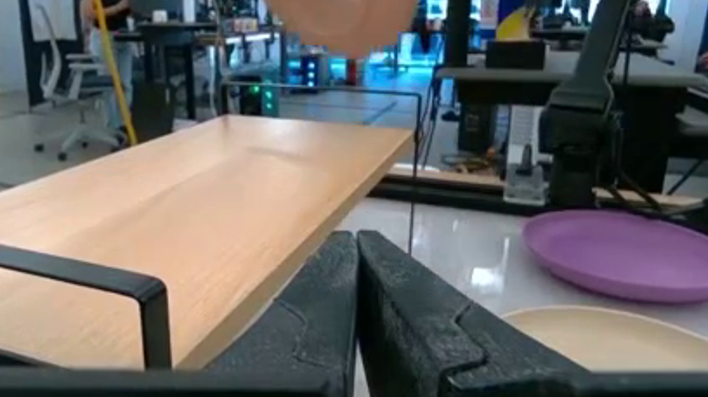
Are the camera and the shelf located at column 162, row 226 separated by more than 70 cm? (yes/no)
no

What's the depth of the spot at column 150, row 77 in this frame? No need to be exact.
448 cm

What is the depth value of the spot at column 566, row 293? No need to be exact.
56 cm

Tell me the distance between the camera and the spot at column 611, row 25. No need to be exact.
71 cm

